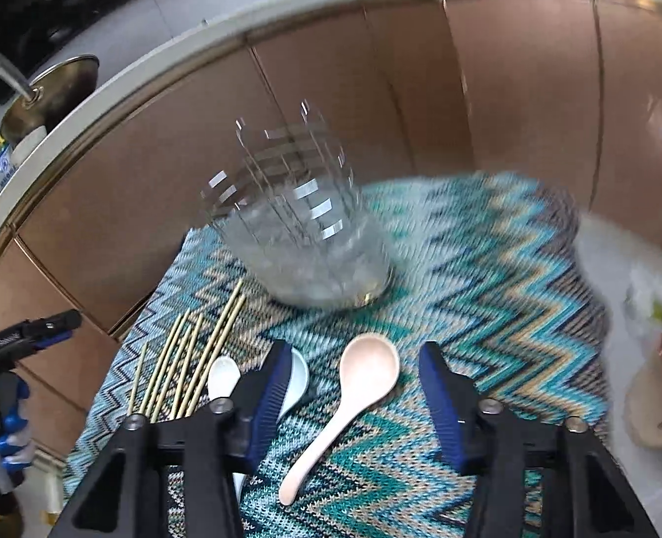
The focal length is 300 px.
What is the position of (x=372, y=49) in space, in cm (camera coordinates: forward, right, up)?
(57.2, 8.6, 51.4)

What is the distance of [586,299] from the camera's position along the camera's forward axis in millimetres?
184

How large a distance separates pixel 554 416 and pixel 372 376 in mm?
136

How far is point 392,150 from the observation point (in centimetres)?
74.6

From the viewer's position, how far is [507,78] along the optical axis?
2.033ft

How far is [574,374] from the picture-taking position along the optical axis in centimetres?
15.4

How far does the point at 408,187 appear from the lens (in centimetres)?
37.4

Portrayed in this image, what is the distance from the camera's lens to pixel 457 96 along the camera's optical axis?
0.779 metres

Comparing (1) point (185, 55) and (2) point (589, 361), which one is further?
(1) point (185, 55)

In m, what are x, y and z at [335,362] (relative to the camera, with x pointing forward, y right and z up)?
(0.248, 0.003, -0.079)

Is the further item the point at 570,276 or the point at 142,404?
the point at 142,404

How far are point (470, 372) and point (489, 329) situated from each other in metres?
0.039

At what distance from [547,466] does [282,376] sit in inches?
3.70

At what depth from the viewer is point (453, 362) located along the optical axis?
20.6 centimetres

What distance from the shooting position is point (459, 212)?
31.1 centimetres

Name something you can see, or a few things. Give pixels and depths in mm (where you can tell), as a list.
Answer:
- pink spoon [347,402]: 211 mm
- pale blue spoon [297,380]
- wire utensil holder [297,239]
- white spoon [223,377]: 262 mm

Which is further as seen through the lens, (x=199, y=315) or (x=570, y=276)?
(x=199, y=315)

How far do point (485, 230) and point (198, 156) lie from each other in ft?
1.599
